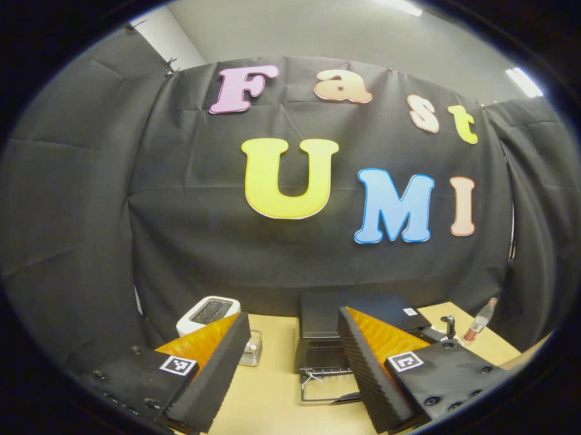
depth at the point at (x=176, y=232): 0.674 meters
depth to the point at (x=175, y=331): 0.703 meters
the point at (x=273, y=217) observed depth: 0.693 meters
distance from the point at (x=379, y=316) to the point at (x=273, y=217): 0.490 meters
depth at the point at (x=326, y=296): 0.569 meters
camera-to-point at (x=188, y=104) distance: 0.693 meters
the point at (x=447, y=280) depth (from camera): 0.712 meters
